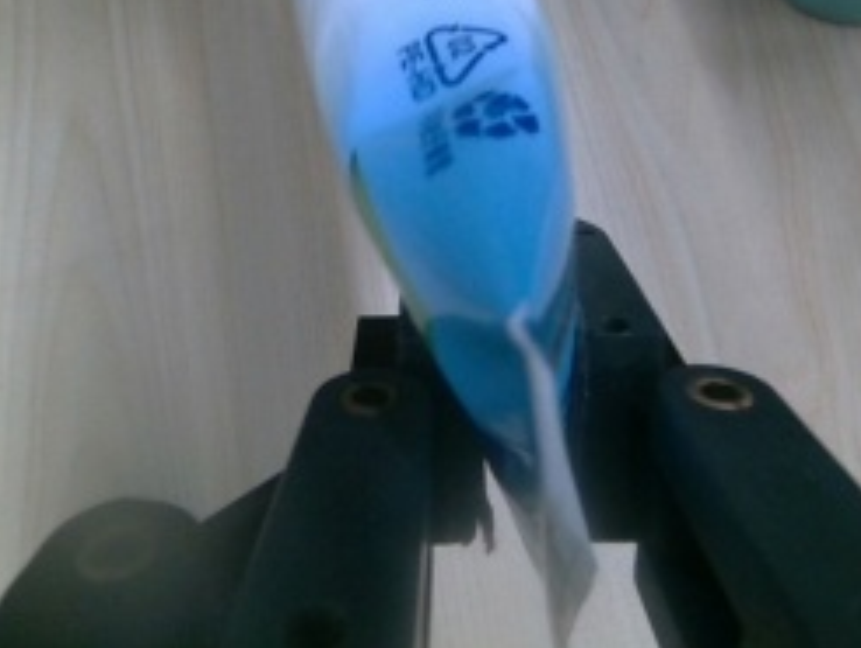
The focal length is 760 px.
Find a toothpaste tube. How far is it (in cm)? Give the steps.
Pixel: (418, 5)
Opposite edges: (375, 236), (568, 186)
Size in the image = √((568 - 375)² + (236 - 186)²) = 199 px
Physical size ≈ 2.1 cm
Depth = focal length · physical size / size in the image = 760 · 2.1 / 199 = 8.0 cm
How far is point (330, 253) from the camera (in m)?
0.200
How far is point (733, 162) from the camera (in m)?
0.218
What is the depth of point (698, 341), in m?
0.201
